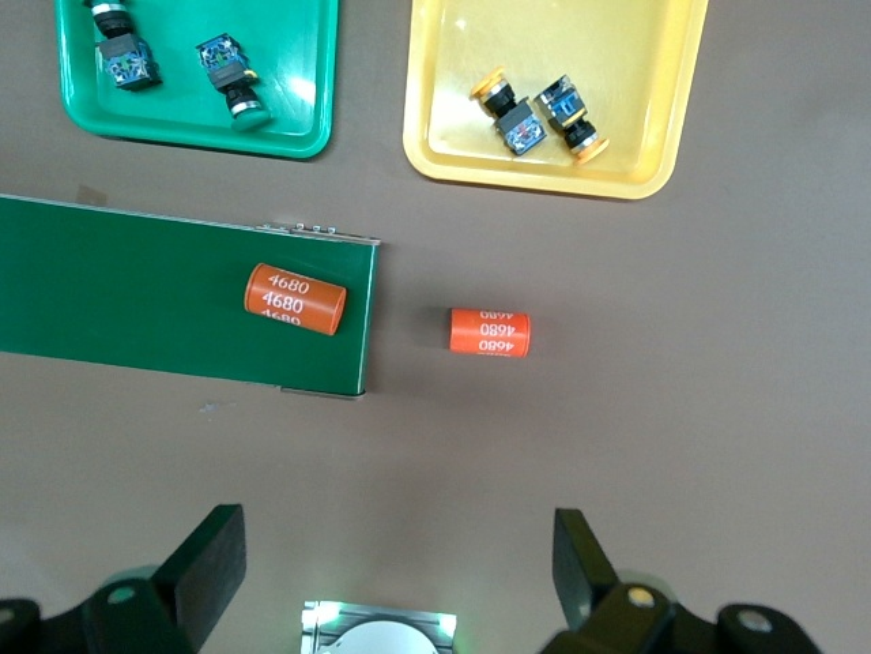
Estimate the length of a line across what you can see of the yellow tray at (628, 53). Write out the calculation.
Real size ≈ 26.4 cm
Opposite edges: (407, 81), (686, 101)
Apparent size = √((686 - 407)² + (101 - 81)²) = 280 px
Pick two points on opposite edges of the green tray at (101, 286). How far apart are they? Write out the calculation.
Real size ≈ 14.8 cm
Opposite edges: (173, 371), (190, 221)
Apparent size = √((190 - 173)² + (371 - 221)²) = 151 px
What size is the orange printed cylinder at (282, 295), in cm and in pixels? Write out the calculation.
Real size ≈ 8.8 cm
Opposite edges: (248, 285), (341, 313)
Apparent size = √((341 - 248)² + (313 - 285)²) = 97 px
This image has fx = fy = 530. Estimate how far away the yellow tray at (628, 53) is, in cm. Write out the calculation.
Distance = focal length · real size / apparent size = 530 · 26.4 / 280 = 50.0 cm
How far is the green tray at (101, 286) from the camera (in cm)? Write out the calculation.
Distance = focal length · real size / apparent size = 530 · 14.8 / 151 = 51.9 cm
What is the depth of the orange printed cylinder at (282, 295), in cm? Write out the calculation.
Distance = focal length · real size / apparent size = 530 · 8.8 / 97 = 48.1 cm
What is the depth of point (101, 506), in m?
0.638
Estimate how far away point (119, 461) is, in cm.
62.1
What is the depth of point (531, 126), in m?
0.497
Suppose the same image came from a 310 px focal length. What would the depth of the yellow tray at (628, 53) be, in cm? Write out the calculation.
Distance = focal length · real size / apparent size = 310 · 26.4 / 280 = 29.2 cm
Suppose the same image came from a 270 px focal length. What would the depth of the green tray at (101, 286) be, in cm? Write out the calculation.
Distance = focal length · real size / apparent size = 270 · 14.8 / 151 = 26.5 cm
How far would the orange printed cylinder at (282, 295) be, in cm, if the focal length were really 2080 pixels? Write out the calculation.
Distance = focal length · real size / apparent size = 2080 · 8.8 / 97 = 188.7 cm
